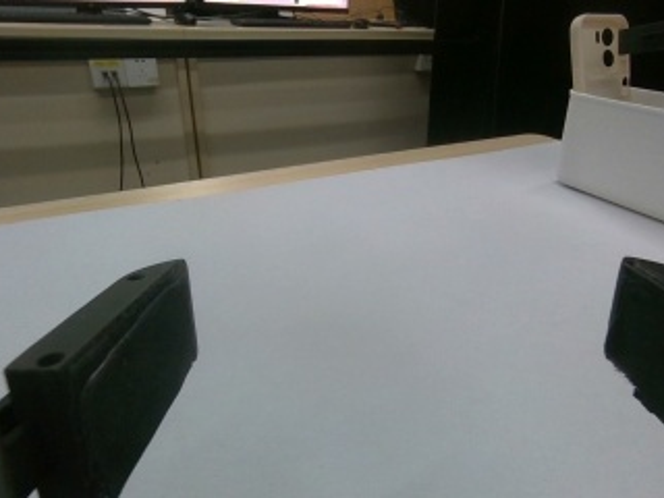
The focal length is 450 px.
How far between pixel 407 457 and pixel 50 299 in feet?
0.740

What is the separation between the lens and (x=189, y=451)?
187 mm

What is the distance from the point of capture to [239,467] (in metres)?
0.181

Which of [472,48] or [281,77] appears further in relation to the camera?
[281,77]

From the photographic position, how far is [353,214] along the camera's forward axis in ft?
1.277

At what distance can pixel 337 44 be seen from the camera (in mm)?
1197

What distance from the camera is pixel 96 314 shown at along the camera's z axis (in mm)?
72

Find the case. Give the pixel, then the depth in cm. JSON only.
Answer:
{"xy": [590, 52], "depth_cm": 43.6}

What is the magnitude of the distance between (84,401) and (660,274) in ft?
0.310

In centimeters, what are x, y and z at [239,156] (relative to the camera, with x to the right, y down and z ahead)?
(-31.6, -31.9, 157.6)

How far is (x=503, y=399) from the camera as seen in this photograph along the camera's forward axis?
0.695ft

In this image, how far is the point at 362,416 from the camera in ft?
0.668

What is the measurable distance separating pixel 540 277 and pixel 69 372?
307 mm

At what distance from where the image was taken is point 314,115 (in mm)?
1650

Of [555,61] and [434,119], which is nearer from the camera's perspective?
[555,61]

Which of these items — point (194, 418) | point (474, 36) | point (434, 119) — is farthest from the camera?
point (434, 119)

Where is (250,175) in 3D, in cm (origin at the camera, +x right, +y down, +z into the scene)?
(-9.4, -8.6, 52.9)

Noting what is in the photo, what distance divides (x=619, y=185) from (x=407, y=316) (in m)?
0.282
